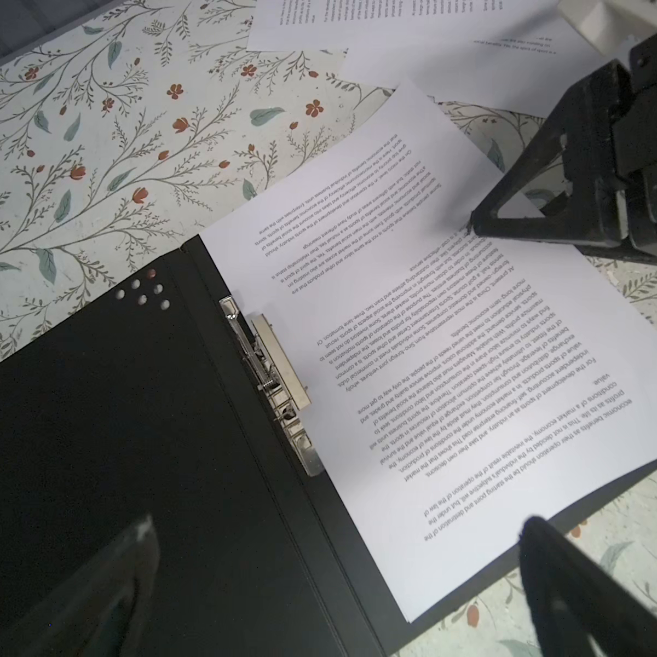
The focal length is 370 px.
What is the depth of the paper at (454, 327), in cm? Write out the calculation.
Real size: about 29.7 cm
Edges: (341, 142), (565, 506)
Size in pixels = sqrt((565 - 341)^2 + (506 - 142)^2) = 427 px
Depth = focal length * real size / size in pixels = 370 * 29.7 / 427 = 25.7 cm
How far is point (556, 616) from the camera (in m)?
0.081
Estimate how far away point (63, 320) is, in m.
0.308
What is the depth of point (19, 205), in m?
0.346
